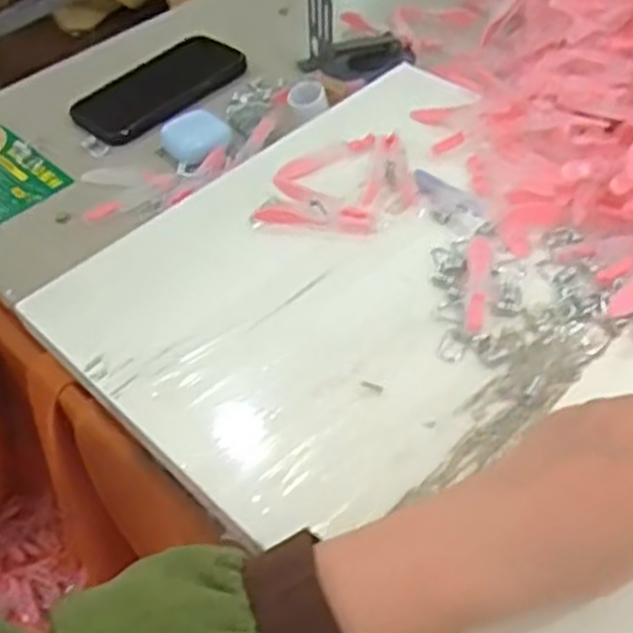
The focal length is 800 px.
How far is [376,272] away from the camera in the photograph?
1.581ft

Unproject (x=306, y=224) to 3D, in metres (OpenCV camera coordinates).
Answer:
(-0.007, -0.059, 0.511)

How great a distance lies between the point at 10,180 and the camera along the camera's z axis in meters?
0.62

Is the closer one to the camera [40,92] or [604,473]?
[604,473]

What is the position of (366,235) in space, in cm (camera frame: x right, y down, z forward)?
(3.2, -5.1, 50.3)

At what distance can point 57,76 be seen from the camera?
0.71m

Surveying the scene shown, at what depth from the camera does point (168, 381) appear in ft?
1.45

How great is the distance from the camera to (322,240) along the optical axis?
502 millimetres

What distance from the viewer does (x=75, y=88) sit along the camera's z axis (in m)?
0.70

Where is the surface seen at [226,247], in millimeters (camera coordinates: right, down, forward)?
(-57, -44, 509)

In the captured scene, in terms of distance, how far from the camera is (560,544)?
284 mm

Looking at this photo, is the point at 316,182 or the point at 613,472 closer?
the point at 613,472

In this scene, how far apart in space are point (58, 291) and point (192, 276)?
8.4 centimetres

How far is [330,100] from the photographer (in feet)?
2.05

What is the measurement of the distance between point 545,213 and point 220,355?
21.7cm

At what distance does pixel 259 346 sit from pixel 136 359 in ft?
0.23

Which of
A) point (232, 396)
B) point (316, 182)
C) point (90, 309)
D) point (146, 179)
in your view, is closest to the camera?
point (232, 396)

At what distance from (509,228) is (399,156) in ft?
0.33

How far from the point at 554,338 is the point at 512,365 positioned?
0.112ft

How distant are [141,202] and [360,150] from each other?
161 mm

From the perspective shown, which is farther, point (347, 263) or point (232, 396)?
point (347, 263)

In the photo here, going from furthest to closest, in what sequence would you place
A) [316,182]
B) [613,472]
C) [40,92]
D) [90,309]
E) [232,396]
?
[40,92] → [316,182] → [90,309] → [232,396] → [613,472]

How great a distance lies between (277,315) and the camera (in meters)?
0.47
